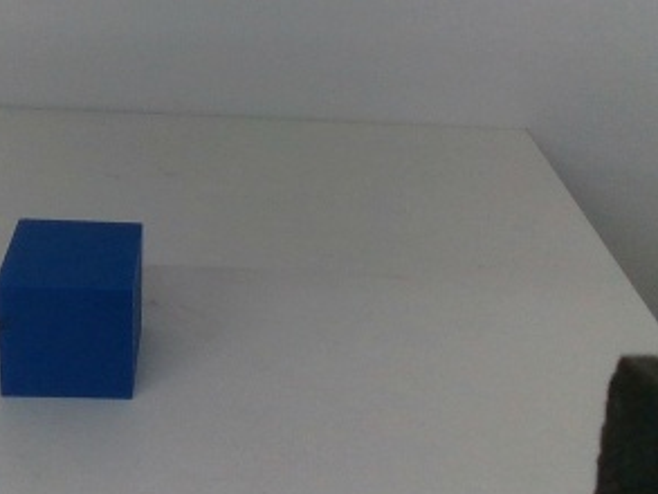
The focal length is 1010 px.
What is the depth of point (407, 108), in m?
0.665
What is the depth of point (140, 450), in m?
0.367
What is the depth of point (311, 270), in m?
0.490
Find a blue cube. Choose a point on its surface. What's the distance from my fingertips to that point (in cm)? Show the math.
Where the fingertips would meet: pixel (292, 429), depth ≈ 11.9 cm
Blue cube: pixel (70, 310), depth ≈ 37.4 cm
Ahead = object depth - fingertip depth = 37.4 - 11.9 = 25.5 cm
Right of the fingertips ≈ -6.6 cm
Down from the fingertips ≈ 2.5 cm
Distance = sqrt(ahead^2 + right^2 + down^2) = sqrt(25.5^2 + (-6.6)^2 + 2.5^2) = 26.5 cm
